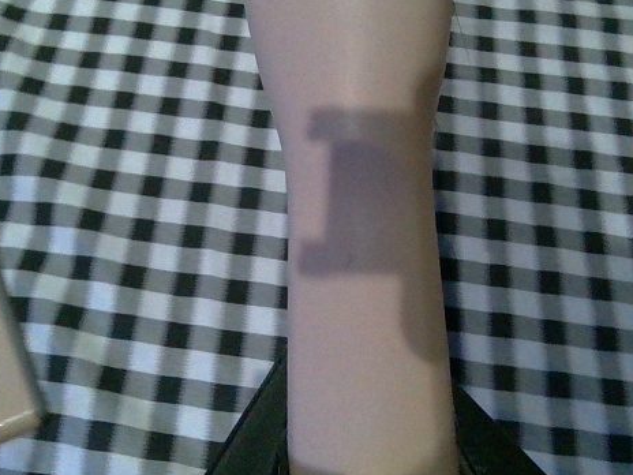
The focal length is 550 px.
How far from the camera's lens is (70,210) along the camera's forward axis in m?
0.223

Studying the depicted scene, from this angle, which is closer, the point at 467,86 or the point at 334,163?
the point at 334,163

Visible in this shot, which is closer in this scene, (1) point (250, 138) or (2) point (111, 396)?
(2) point (111, 396)

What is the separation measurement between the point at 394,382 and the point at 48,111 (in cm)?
22.5

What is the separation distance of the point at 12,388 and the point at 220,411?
77 mm

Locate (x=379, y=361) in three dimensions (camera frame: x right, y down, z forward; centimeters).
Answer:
(0.9, 1.7, 7.4)

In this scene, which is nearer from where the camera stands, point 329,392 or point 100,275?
point 329,392

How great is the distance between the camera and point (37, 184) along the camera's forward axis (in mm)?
226

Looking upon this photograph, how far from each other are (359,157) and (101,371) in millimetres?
158

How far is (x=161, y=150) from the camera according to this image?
237 mm

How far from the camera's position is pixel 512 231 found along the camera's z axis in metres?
0.232

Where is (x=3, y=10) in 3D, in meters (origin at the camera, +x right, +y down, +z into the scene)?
(-0.152, -0.110, 0.260)

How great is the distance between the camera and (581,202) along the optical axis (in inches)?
9.41

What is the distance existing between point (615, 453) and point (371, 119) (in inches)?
7.13

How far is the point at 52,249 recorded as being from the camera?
21.7cm

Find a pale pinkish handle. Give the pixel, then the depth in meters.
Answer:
[366, 253], 0.079 meters

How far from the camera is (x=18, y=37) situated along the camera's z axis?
0.833 ft

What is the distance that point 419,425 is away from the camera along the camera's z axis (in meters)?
0.073
